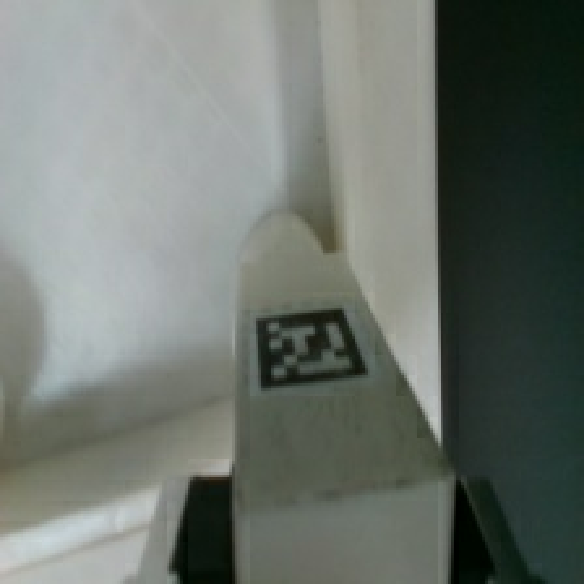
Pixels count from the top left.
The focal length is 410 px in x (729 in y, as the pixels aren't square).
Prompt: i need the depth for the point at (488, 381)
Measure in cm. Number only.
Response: 16.4

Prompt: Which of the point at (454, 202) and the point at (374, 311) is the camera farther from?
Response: point at (454, 202)

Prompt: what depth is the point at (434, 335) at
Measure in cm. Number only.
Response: 12.6

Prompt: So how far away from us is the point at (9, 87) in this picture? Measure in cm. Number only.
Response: 12.8

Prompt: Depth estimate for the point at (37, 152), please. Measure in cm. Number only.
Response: 13.2

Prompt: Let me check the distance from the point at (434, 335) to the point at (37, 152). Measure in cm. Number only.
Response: 12.9

